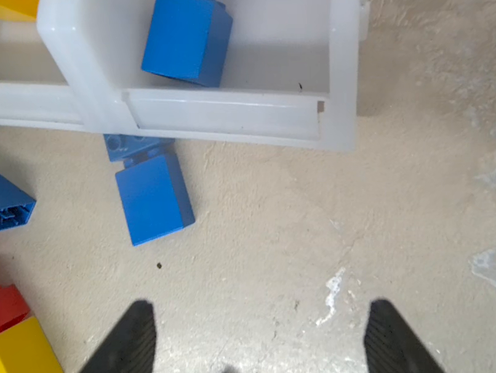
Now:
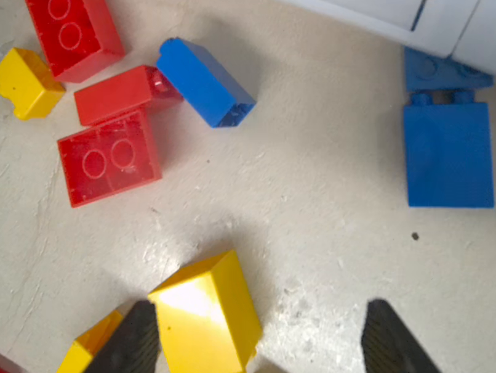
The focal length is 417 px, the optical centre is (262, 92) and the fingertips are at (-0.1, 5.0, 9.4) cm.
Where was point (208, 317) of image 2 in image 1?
out of view
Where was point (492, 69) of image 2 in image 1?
[137, 134]
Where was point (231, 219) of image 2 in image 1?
[36, 298]
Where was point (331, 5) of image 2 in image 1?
[38, 121]
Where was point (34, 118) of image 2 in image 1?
out of view
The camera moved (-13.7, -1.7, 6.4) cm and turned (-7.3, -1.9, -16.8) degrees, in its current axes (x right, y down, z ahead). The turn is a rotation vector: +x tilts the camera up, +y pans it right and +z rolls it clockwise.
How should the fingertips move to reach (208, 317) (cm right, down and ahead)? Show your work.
Match in image 1: out of view, so can't triangulate
Depth by eye ≈ 17.1 cm
Right of the camera ≈ -2.2 cm
Down from the camera ≈ 8.7 cm
From the fingertips = (right, down, depth) - fingertips = (-2.2, 8.7, 17.1) - (-0.1, 5.0, 9.4) = (-2.1, 3.7, 7.7) cm
Between the fingers? no
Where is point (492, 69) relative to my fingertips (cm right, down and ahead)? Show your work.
Match in image 1: (137, 134)
Lens distortion: small
Without the rotation = (137, 134) rotated by (7.3, 1.9, 16.8) degrees = (153, 46)
Parallax in x = 153 - 492 = -339 px
Pixels from centre = 153 - 262 = -109 px
Depth = (focal length × move right - pixels from centre × move ahead) / parallax = (417 × (-13.7) - (-109) × 6.4) / (-339) = (-5712.9 - (-697.6)) / (-339) = -5015.3 / (-339) = 14.8 cm
Right of the camera = (x - centre x) × depth / focal length = (492 - 262) × 14.8 / 417 = 8.2 cm
Down from the camera = (y - centre y) × depth / focal length = (69 - 92) × 14.8 / 417 = -0.8 cm
From the fingertips = (right, down, depth) - fingertips = (8.2, -0.8, 14.8) - (-0.1, 5.0, 9.4) = (8.3, -5.8, 5.4) cm
Between the fingers? no
